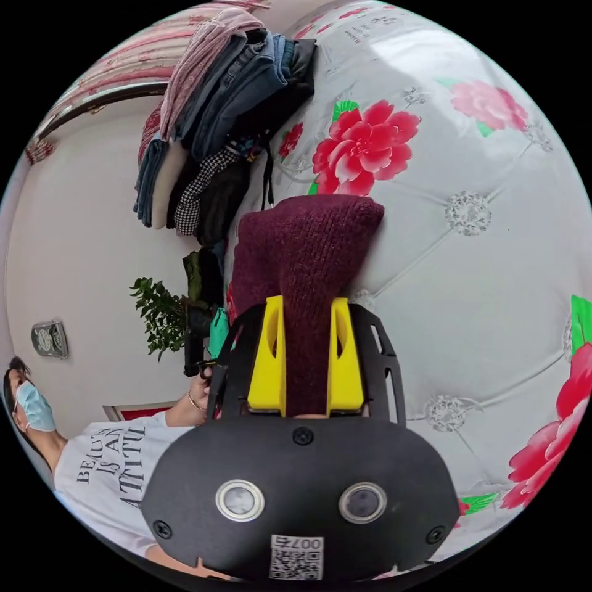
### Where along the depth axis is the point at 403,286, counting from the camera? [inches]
About 6.5 inches

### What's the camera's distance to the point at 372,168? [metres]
About 0.184 metres

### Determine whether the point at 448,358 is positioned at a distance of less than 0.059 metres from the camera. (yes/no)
No

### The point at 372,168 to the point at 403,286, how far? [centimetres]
About 16.8 centimetres

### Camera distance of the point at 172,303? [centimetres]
About 107.6 centimetres

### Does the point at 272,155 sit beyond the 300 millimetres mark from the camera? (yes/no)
Yes

